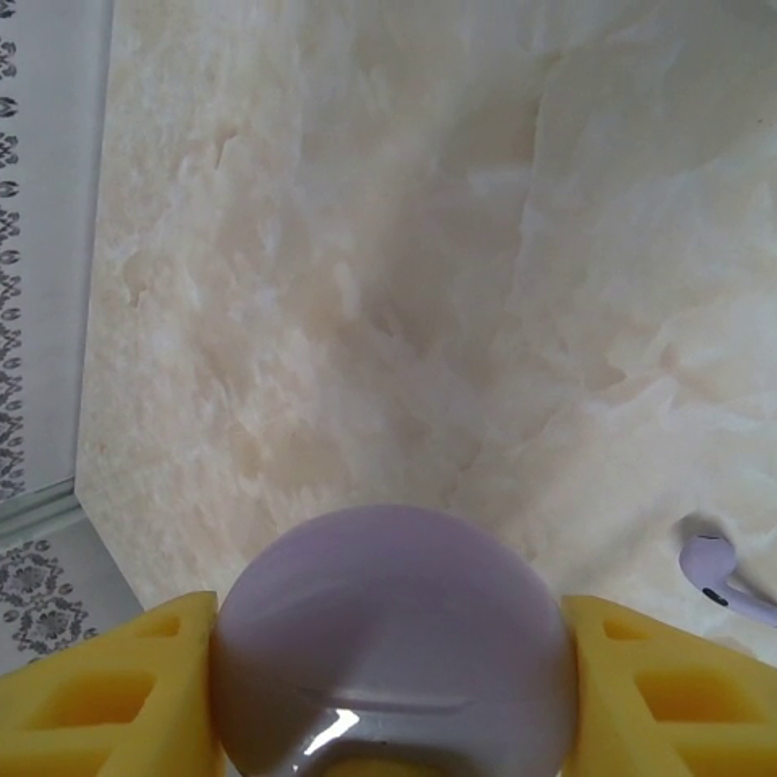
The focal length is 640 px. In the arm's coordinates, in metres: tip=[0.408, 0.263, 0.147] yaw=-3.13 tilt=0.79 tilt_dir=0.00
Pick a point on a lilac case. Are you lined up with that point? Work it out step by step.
Lilac case: at (392, 648)
Where the gripper would land if it went straight down: (730, 375)
Error right in the image: about 0.010 m (measured in the arm's xy plane; from this camera angle, the point appears left of the landing spot)
Error up in the image: about 0.013 m (measured in the arm's xy plane; from this camera angle, the point appears below the landing spot)
Image right, in the arm's axes = (cos(yaw), sin(yaw)) = (cos(-3.13), sin(-3.13)) = (-1.000, -0.012)
Image up, in the arm's axes = (-sin(yaw), cos(yaw)) = (0.012, -1.000)
Move = error right * image right + error up * image up = 0.010 * (-1.000, -0.012) + 0.013 * (0.012, -1.000) = (-0.010, -0.013) m
New position = tip + move = (0.408, 0.263) + (-0.010, -0.013) = (0.398, 0.250) m
Length of the move = sqrt((-0.010)^2 + (-0.013)^2) = 0.016 m
Lined up (within 0.02 m)? 0.016 < 0.02, so yes
